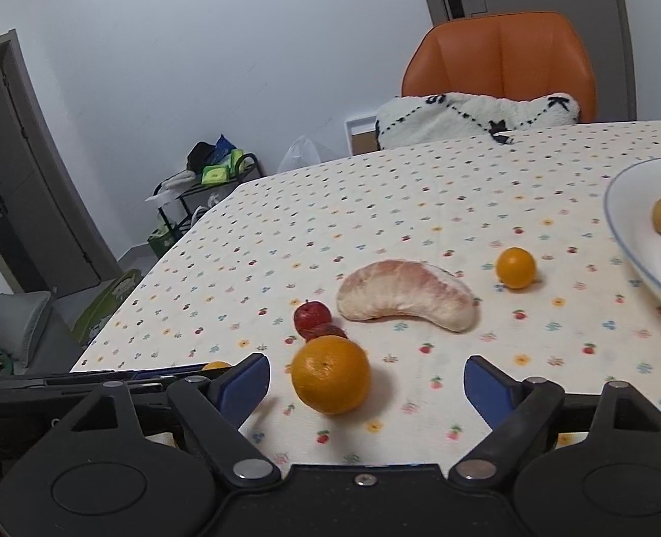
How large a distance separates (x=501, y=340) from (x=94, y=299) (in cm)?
280.2

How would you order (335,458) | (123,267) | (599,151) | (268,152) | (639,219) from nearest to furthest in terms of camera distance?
(335,458) → (639,219) → (599,151) → (268,152) → (123,267)

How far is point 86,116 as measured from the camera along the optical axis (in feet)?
6.731

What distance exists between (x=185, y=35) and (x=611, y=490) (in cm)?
216.8

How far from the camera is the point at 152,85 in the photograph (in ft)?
5.994

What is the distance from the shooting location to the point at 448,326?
0.204m

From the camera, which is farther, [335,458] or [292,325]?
[292,325]

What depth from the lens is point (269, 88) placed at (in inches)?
67.08

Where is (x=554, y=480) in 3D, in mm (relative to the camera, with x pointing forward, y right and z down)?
(47, 35, 35)

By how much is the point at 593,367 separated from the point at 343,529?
0.166 metres

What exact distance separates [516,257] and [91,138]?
9.138 feet

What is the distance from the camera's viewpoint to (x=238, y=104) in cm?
178.8

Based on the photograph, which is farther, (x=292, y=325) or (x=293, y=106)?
(x=293, y=106)

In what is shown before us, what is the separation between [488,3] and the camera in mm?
1194

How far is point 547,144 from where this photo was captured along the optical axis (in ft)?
1.218

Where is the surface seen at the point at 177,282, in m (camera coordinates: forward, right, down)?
(0.374, -0.160, 0.014)

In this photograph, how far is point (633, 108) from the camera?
121.2 cm
